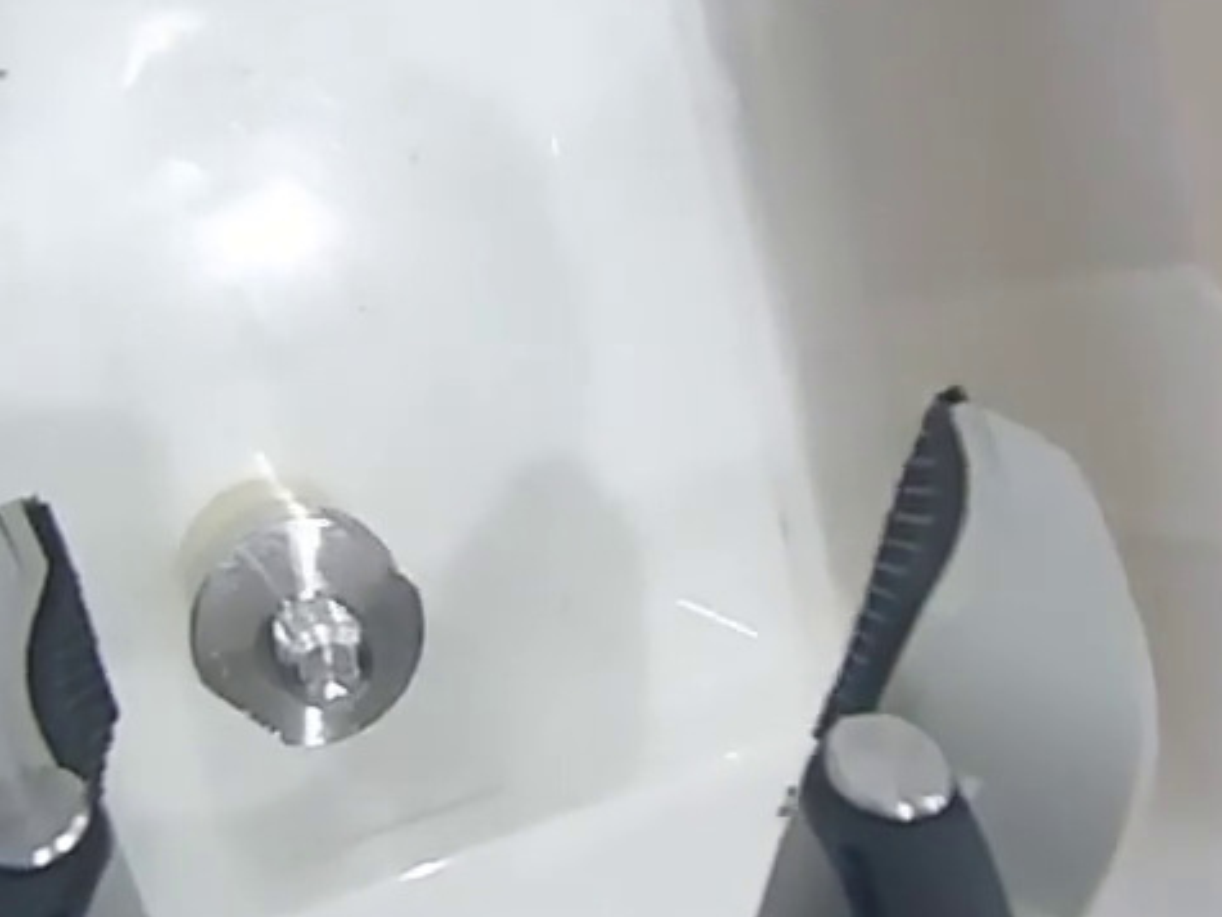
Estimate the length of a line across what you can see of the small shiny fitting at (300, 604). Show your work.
Actual span ~ 2.8 cm
Endpoints: (228, 702), (360, 525)
Span in pixels = sqrt((360 - 228)**2 + (702 - 525)**2) = 221 px
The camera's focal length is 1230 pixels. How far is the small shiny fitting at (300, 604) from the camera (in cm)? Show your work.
Depth = focal length * actual span / span in pixels = 1230 * 2.8 / 221 = 15.6 cm
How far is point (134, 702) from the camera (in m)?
0.170
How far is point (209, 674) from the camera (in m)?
0.161
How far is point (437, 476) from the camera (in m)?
0.177
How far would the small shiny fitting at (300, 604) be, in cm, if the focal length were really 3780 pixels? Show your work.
Depth = focal length * actual span / span in pixels = 3780 * 2.8 / 221 = 47.9 cm
